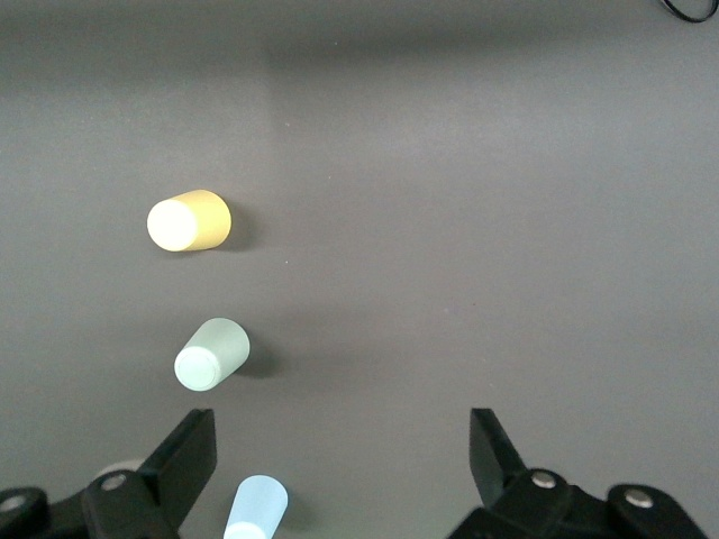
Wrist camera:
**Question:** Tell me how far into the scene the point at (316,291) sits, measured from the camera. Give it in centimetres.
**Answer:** 57.2cm

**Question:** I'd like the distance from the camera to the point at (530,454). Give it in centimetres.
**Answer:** 60.9cm

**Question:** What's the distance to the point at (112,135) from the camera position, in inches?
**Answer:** 21.3in

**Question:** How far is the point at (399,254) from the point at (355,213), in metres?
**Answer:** 0.076m

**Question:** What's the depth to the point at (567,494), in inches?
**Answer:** 3.9in

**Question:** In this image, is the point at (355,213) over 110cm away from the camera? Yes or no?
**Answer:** no

